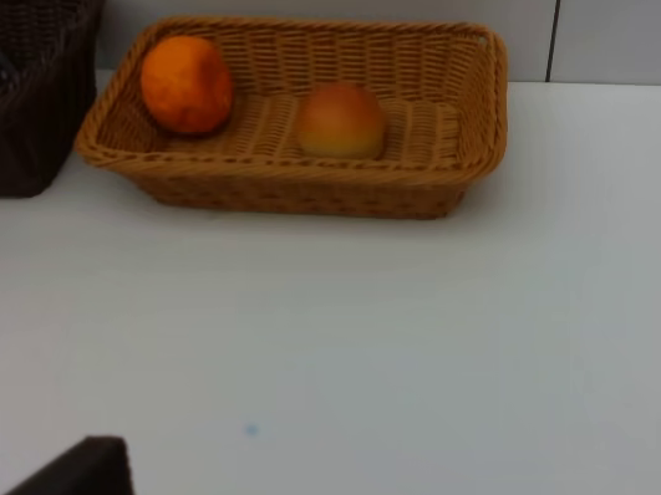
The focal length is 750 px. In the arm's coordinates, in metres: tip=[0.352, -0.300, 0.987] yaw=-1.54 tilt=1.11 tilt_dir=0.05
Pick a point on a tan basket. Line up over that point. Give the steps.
Tan basket: at (478, 161)
Where the gripper would land: below the picture
Error right in the picture: about 0.043 m
Error up in the picture: about 0.321 m
Picture right, in the arm's axes = (cos(yaw), sin(yaw)) = (cos(-1.54), sin(-1.54)) = (0.031, -1.000)
Picture up, in the arm's axes = (-sin(yaw), cos(yaw)) = (1.000, 0.031)
Move = error right * picture right + error up * picture up = 0.043 * (0.031, -1.000) + 0.321 * (1.000, 0.031) = (0.322, -0.033) m
Target = tip + move = (0.352, -0.300) + (0.322, -0.033) = (0.674, -0.333) m
Distance to move = sqrt(0.322^2 + (-0.033)^2) = 0.324 m
Lined up already (within 0.02 m)? 0.324 >= 0.02, so no
